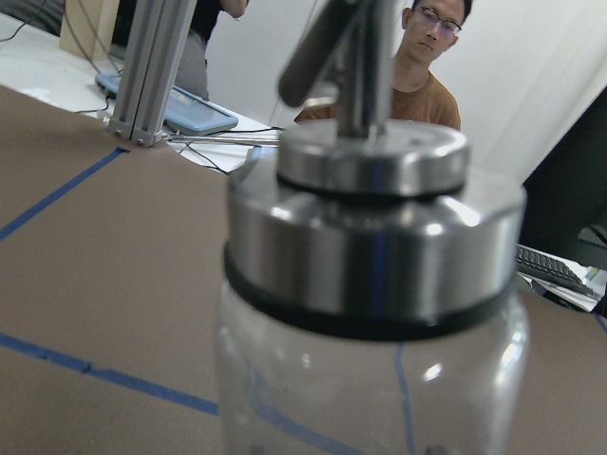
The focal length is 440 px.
> Looking at this photo, what's the depth of point (x=540, y=342) in mm?
547 mm
> Point (x=540, y=342) to point (x=209, y=374), how far in mm?
420 mm
> How far into the scene is point (x=209, y=374), counting from the camera in mm?
351 mm
> Pick the nearer of point (x=579, y=163) and point (x=196, y=245).
Point (x=196, y=245)
> how far away is point (x=31, y=182) from the camera in this shot
[mm]
521 mm
> Estimate how far point (x=218, y=266) lies from point (x=108, y=313) in the physical scene. [mm]
134 mm
> Which is the more distant of point (x=218, y=266) and point (x=108, y=313)?
Point (x=218, y=266)
